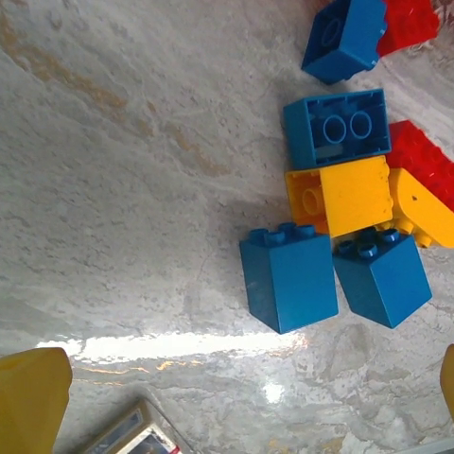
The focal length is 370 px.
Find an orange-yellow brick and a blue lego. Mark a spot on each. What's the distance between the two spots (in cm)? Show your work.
Orange-yellow brick: at (343, 198), depth ~ 16.8 cm
Blue lego: at (287, 262), depth ~ 15.9 cm
Difference across the image ~ 3.9 cm
Depth difference = 16.8 - 15.9 = 0.9 cm
Straight-line distance = sqrt(difference across the image**2 + depth difference**2) = sqrt(3.9**2 + 0.9**2) = 4.0 cm
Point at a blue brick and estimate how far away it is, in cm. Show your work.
Pixel: (333, 128)
Edge pixels: (286, 136), (387, 121)
Size in the image = sqrt((387 - 286)**2 + (136 - 121)**2) = 102 px
True size ~ 5.2 cm
Distance from the camera = focal length * true size / size in the image = 370 * 5.2 / 102 = 18.9 cm
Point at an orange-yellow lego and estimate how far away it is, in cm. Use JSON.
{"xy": [421, 217], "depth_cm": 18.9}
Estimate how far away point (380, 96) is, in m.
0.184
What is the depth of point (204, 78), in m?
0.170
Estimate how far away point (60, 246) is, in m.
0.151
